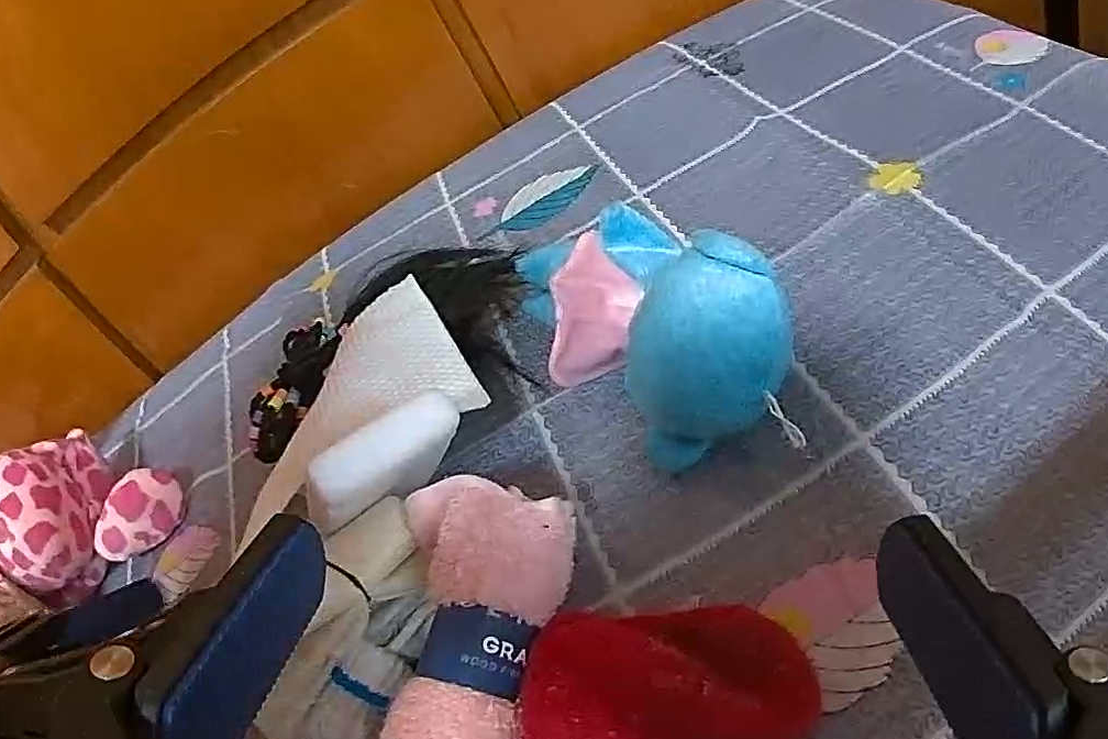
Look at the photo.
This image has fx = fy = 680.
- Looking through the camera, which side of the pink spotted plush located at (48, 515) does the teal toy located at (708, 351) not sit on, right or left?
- left
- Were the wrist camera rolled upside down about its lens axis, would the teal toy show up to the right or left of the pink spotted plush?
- left
